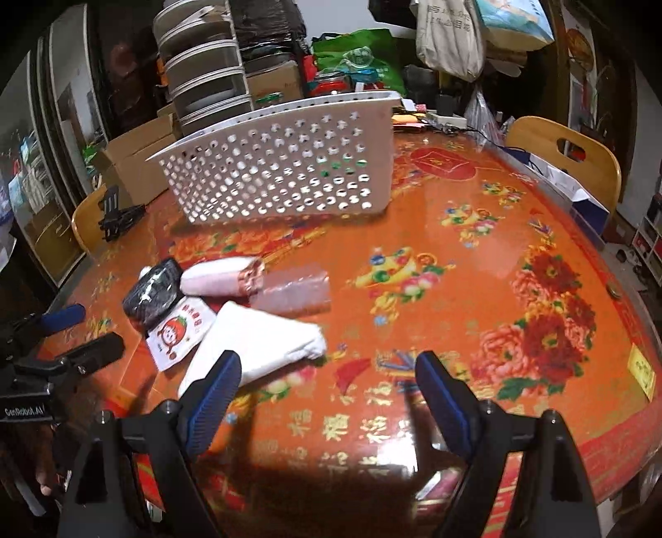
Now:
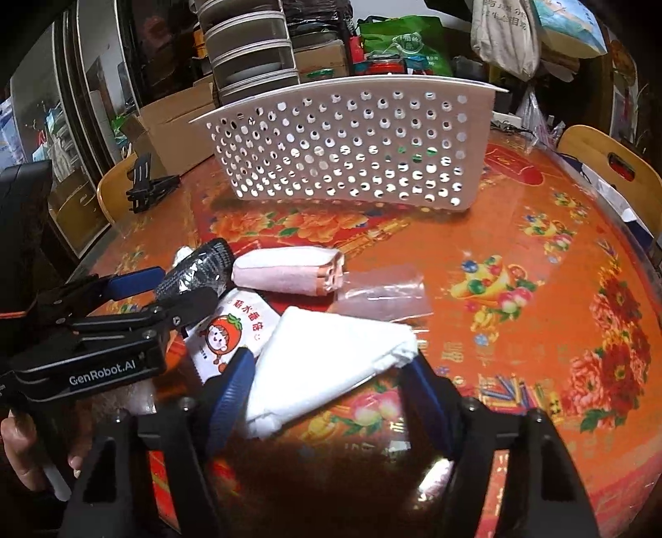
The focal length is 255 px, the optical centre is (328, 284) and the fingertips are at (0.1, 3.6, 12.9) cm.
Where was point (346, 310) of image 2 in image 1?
[262, 304]
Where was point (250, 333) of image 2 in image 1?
[192, 328]
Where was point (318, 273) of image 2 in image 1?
[239, 276]
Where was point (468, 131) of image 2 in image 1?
[366, 143]
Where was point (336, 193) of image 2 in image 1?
[267, 212]
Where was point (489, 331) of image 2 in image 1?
[389, 312]
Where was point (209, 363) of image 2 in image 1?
[163, 355]
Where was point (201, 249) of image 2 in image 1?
[156, 266]
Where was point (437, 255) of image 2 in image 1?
[349, 253]
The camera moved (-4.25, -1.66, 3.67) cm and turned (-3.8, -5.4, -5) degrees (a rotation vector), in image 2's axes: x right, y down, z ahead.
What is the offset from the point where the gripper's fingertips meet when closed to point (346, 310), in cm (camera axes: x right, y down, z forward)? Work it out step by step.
Same point in image 1: (262, 304)
Lens distortion: small
Corrected for the turn = (262, 304) rotated by (3.8, 5.4, 5) degrees = (286, 282)
Parallax in x = 286 - 346 = -60 px
Pixels from centre = 286 - 328 = -42 px
Depth = (focal length * move right - pixels from centre * move ahead) / parallax = (255 * (-4.25) - (-42) * 3.67) / (-60) = (-1083.75 - (-154.14)) / (-60) = -929.61 / (-60) = 15.5 cm
Right of the camera = (x - centre x) * depth / focal length = (346 - 328) * 15.5 / 255 = 1.1 cm
Down from the camera = (y - centre y) * depth / focal length = (310 - 284) * 15.5 / 255 = 1.6 cm
Offset = (right, down, depth) - fingertips = (1.1, 1.6, 15.5) - (0.1, 3.6, 12.9) = (1.0, -2.0, 2.6) cm
Would closing now pinch that exact spot? no
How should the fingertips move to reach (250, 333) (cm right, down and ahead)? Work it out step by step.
Same point in image 1: (192, 328)
Lens distortion: large, but it has little effect on this depth
Corrected for the turn = (192, 328) rotated by (3.8, 5.4, 5) degrees = (220, 299)
Parallax in y = 299 - 333 = -34 px
Pixels from centre = 299 - 284 = 15 px
Depth = (focal length * move down - pixels from centre * move ahead) / parallax = (255 * (-1.66) - 15 * 3.67) / (-34) = (-423.3 - 55.05) / (-34) = -478.35 / (-34) = 14.1 cm
Right of the camera ~ -4.5 cm
Down from the camera ~ 2.8 cm
Offset = (right, down, depth) - fingertips = (-4.5, 2.8, 14.1) - (0.1, 3.6, 12.9) = (-4.6, -0.8, 1.2) cm
Would closing now pinch that exact spot? maybe
